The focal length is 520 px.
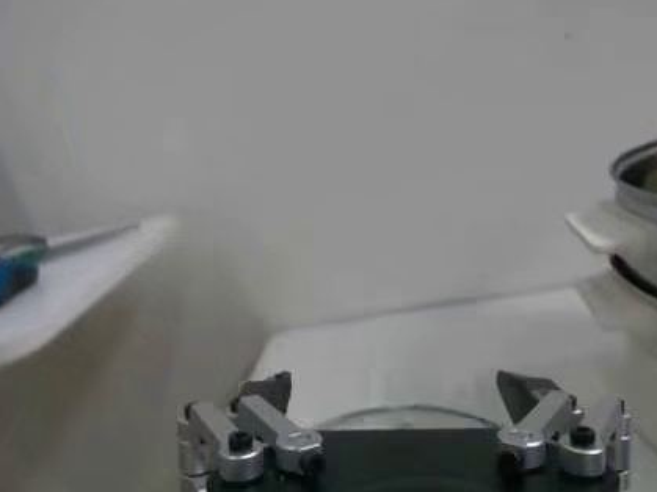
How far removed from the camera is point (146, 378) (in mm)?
810

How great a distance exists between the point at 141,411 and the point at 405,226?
51.0 cm

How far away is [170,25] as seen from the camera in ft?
2.116

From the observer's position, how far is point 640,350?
375 millimetres

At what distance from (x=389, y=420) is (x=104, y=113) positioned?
1.716 ft

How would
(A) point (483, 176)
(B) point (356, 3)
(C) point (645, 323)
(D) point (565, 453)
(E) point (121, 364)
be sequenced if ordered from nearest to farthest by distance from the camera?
1. (D) point (565, 453)
2. (C) point (645, 323)
3. (B) point (356, 3)
4. (A) point (483, 176)
5. (E) point (121, 364)

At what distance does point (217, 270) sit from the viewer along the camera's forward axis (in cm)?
74.5

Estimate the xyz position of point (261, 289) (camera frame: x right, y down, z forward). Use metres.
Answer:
(-0.095, 0.062, 0.748)

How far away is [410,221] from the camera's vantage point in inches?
27.32

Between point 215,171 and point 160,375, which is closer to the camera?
point 215,171

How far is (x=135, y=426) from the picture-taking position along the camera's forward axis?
0.840 meters

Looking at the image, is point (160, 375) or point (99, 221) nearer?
point (99, 221)

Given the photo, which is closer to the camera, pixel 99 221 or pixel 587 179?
pixel 587 179

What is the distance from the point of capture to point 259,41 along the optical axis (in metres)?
0.640

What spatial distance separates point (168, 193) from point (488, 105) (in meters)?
0.436

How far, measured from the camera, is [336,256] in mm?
721

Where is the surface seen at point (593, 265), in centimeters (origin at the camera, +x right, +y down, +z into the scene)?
(36.7, 2.7, 68.5)

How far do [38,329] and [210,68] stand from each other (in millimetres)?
412

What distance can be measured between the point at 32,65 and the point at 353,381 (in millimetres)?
560

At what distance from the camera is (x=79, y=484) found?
2.908 ft

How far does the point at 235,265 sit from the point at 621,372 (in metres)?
0.501

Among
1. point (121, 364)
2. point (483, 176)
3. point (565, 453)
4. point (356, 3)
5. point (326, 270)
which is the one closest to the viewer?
point (565, 453)

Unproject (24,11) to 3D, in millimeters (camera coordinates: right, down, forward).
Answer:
(-367, -283, 658)
